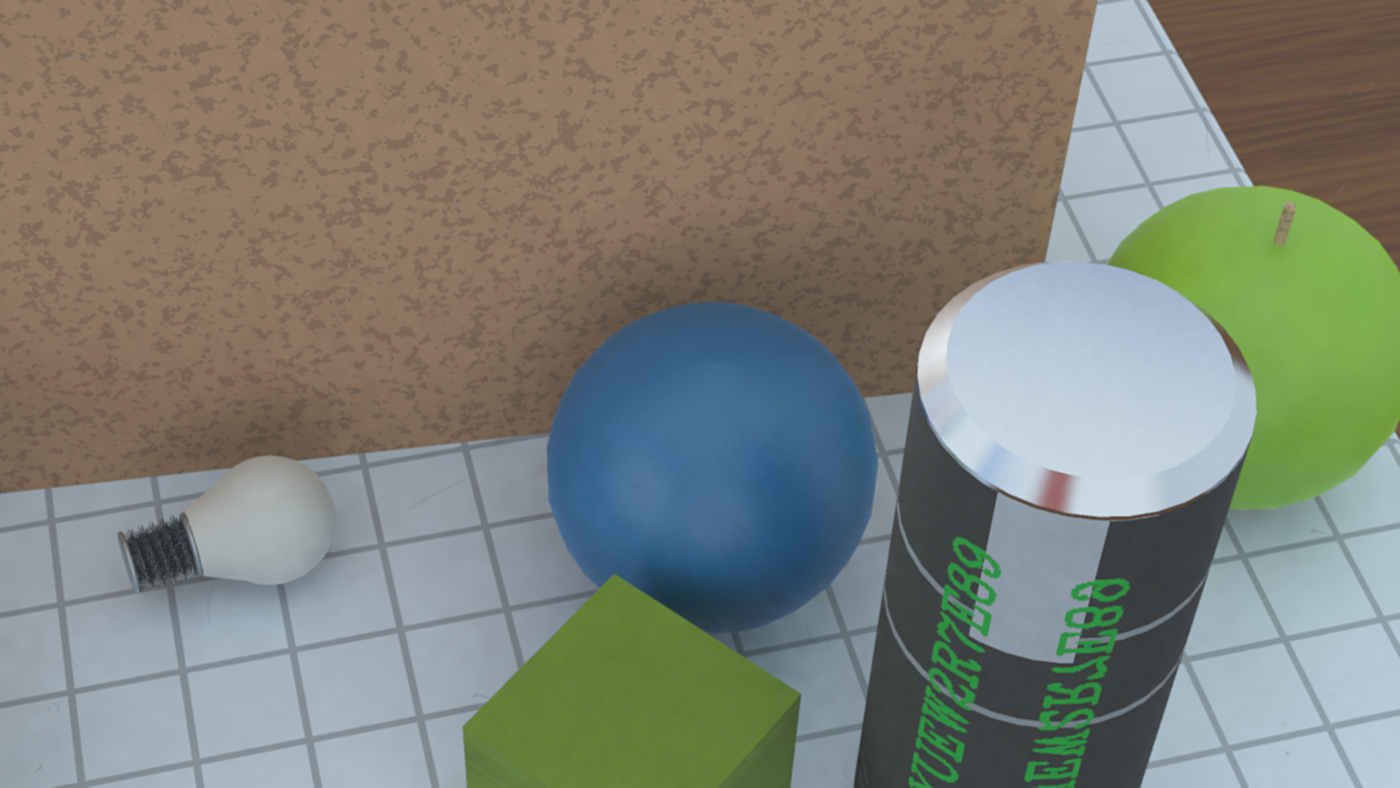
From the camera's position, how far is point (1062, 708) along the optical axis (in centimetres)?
40.7

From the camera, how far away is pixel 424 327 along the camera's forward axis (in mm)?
512

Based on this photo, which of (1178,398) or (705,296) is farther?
(705,296)

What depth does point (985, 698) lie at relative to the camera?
1.343ft

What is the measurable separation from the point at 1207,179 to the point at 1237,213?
9.9cm

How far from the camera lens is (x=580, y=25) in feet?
1.50

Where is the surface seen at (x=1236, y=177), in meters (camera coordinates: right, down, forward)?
(0.132, -0.053, 0.605)

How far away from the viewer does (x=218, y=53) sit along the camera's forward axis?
447 millimetres

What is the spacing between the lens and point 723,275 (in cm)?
51.6

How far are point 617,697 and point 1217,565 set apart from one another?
0.492ft

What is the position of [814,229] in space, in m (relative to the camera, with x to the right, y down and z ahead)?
(0.024, -0.034, 0.510)

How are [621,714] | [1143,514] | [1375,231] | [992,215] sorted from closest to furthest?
[1143,514] → [621,714] → [992,215] → [1375,231]

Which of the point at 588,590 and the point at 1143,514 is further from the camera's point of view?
the point at 588,590

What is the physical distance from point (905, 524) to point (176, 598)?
0.591 feet

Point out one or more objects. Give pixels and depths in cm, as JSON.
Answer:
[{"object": "bulb", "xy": [240, 529], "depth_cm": 49.6}, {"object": "can", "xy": [1051, 530], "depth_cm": 37.2}]

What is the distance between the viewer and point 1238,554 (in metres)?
0.53

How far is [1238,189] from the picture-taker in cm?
51.8

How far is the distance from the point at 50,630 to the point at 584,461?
0.396 ft
